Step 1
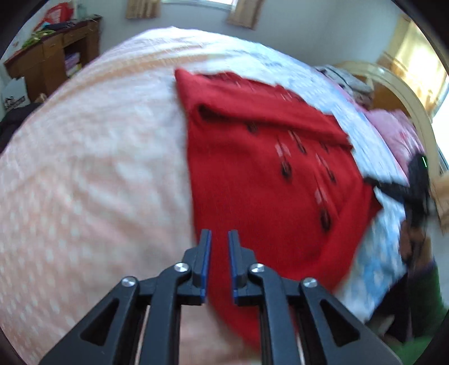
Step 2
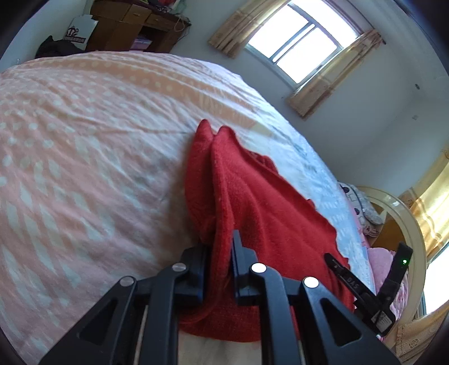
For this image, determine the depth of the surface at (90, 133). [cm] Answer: 10 cm
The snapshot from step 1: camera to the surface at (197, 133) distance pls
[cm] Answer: 19 cm
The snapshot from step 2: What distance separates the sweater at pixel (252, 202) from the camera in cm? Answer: 15 cm
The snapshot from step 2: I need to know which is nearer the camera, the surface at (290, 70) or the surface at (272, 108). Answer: The surface at (272, 108)
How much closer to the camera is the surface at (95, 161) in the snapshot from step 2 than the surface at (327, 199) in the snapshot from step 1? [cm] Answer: 10 cm
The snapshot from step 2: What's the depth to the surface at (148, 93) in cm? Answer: 18 cm
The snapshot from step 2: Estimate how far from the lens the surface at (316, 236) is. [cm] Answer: 24 cm
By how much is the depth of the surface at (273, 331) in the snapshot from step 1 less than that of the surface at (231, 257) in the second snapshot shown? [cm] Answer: 5 cm
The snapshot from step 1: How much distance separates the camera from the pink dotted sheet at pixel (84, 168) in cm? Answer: 13 cm
